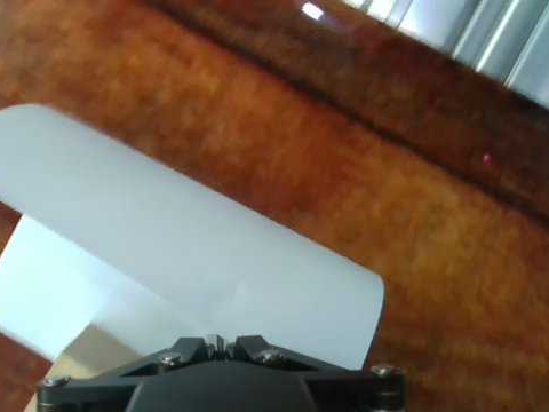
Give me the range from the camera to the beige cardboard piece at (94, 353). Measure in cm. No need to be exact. The estimated depth of the beige cardboard piece at (94, 353) from the camera is 31 cm.
